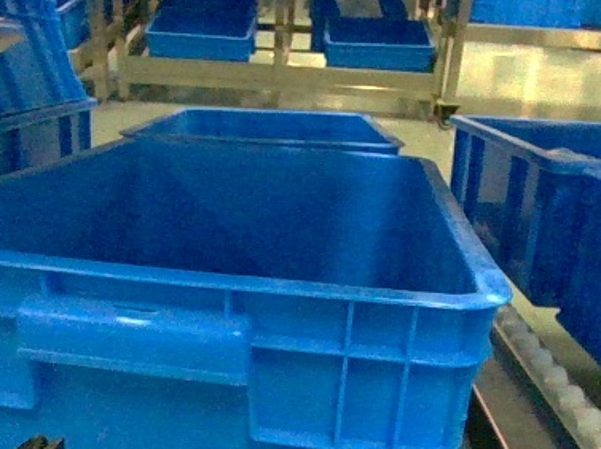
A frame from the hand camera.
the large blue crate at (244, 325) L/R of the fingertips = left
fingers to the large blue crate at (244, 325) forward along the gripper's pointing direction (centimeters) = 15.9
